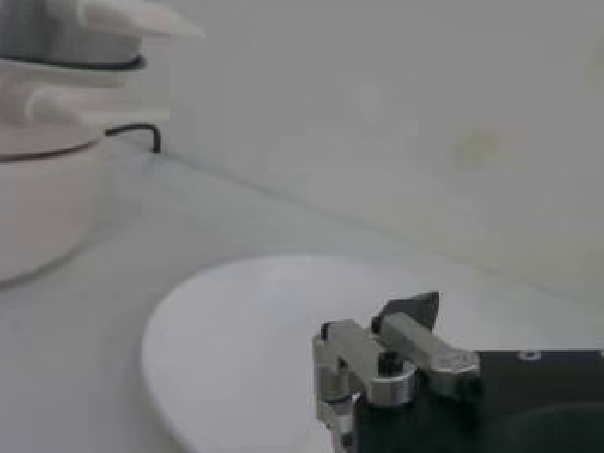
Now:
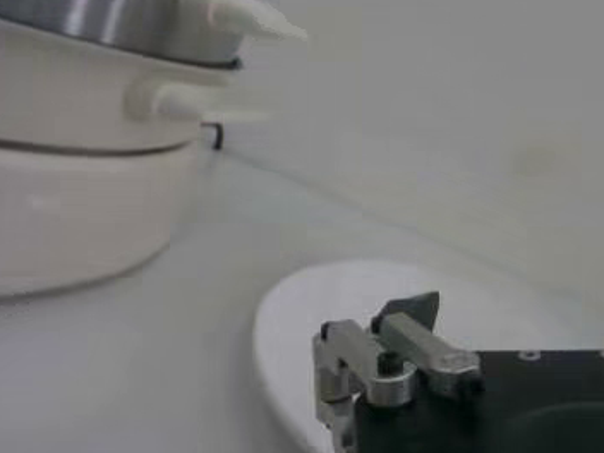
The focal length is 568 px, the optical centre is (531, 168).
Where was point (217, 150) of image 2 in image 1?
[155, 152]
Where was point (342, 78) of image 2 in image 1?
[277, 74]
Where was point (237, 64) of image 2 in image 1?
[139, 64]
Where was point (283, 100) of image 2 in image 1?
[220, 99]
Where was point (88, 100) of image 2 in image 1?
out of view
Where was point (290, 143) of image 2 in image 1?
[229, 142]
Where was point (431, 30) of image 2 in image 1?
[364, 22]
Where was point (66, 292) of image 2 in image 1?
out of view
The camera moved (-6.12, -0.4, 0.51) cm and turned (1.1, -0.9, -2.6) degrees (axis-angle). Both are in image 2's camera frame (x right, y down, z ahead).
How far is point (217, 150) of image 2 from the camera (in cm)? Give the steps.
In image 1: (155, 152)
Lens distortion: small
With the camera's turn undone = (155, 152) rotated by (-1.1, 0.9, 2.6) degrees = (169, 146)
Disparity in x = 169 - 217 = -48 px
Pixels from centre = 169 - 531 = -362 px
Depth = (focal length * move right - pixels from centre * move ahead) / disparity = (568 * (-6.12) - (-362) * 0.51) / (-48) = (-3476.16 - (-184.62)) / (-48) = -3291.54 / (-48) = 68.6 cm
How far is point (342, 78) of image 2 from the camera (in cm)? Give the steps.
In image 1: (277, 74)
Lens distortion: small
With the camera's turn undone = (277, 74) rotated by (-1.1, 0.9, 2.6) degrees = (293, 75)
Disparity in x = 293 - 342 = -49 px
Pixels from centre = 293 - 531 = -238 px
Depth = (focal length * move right - pixels from centre * move ahead) / disparity = (568 * (-6.12) - (-238) * 0.51) / (-49) = (-3476.16 - (-121.38)) / (-49) = -3354.78 / (-49) = 68.5 cm
